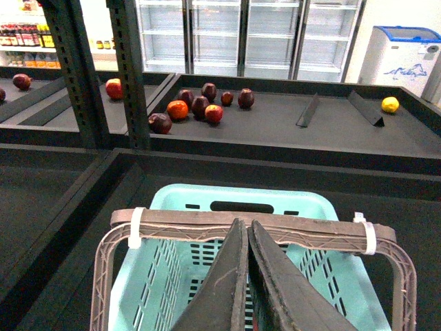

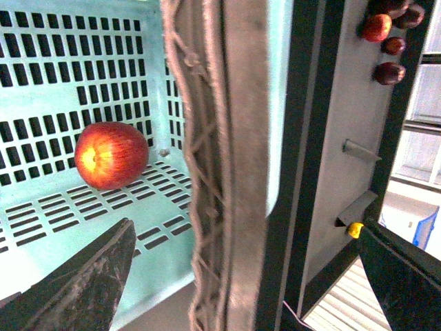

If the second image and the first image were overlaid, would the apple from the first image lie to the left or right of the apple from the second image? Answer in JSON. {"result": "right"}
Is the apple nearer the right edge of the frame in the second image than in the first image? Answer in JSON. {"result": "no"}
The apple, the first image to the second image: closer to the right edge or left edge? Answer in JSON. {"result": "left edge"}
